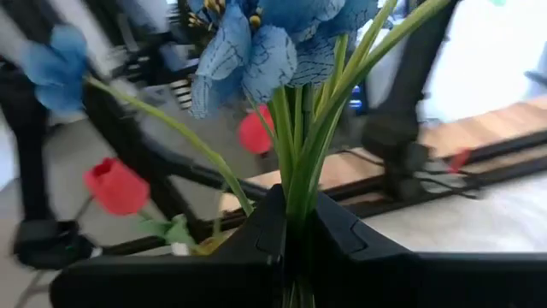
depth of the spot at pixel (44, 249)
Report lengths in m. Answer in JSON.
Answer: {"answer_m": 0.479}
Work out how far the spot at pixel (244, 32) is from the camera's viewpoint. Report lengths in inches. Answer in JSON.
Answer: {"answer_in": 2.8}
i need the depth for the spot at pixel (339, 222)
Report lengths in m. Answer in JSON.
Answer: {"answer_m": 0.073}
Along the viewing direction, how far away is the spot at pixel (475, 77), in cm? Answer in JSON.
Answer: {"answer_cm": 217.0}
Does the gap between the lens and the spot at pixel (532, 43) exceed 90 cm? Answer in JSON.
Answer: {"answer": true}
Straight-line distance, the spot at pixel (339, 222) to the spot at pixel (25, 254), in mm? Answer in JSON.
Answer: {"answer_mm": 607}
